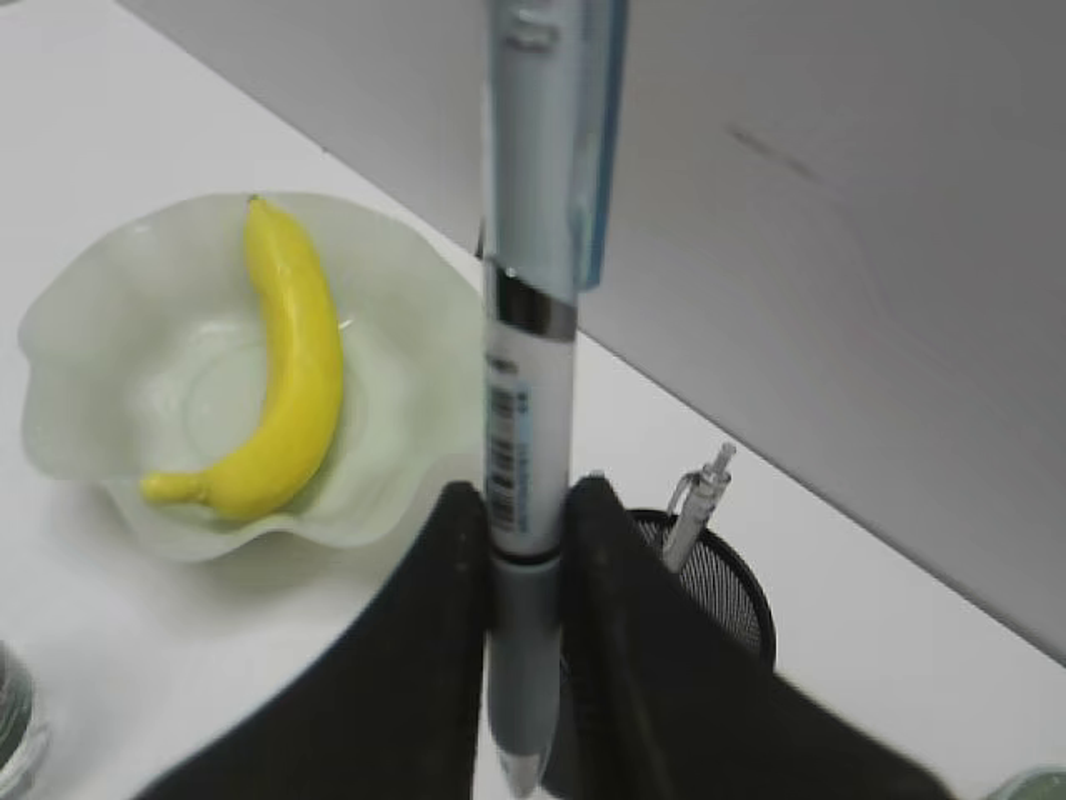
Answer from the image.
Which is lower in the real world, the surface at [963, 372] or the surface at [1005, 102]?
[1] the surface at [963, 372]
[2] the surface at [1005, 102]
[1]
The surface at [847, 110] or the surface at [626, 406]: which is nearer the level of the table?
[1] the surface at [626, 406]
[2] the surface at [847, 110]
[1]
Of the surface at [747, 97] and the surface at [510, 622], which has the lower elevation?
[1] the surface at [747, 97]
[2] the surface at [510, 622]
[1]
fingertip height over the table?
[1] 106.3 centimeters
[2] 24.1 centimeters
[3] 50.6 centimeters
[2]
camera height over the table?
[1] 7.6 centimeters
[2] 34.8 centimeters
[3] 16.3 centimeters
[2]
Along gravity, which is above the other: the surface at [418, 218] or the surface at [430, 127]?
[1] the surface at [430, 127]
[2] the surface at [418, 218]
[1]
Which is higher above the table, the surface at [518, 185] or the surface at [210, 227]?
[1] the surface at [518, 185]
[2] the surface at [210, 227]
[1]
